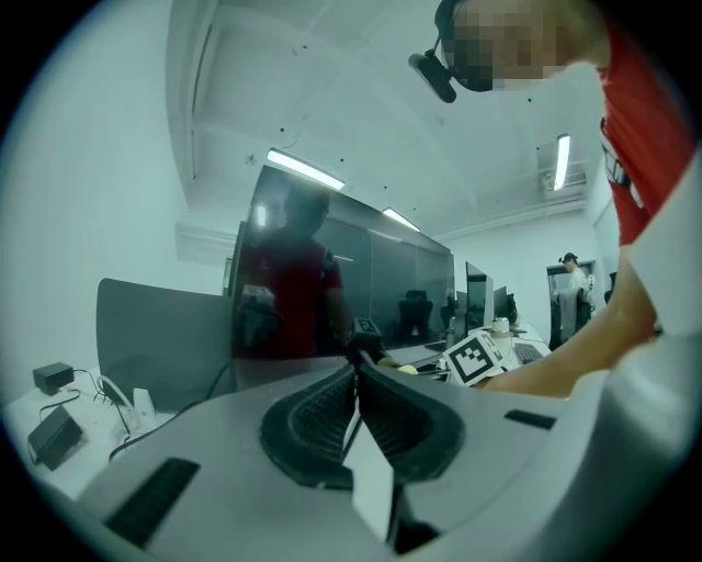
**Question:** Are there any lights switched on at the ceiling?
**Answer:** Yes, there are.

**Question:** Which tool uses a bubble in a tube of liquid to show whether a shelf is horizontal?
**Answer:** A spirit level.

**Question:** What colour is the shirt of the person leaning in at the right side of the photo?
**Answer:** The shirt is red.

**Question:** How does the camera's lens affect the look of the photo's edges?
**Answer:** The wide fisheye lens bends the view and leaves dark, rounded corners.

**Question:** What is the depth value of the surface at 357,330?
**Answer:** The depth is 31.4 centimetres.

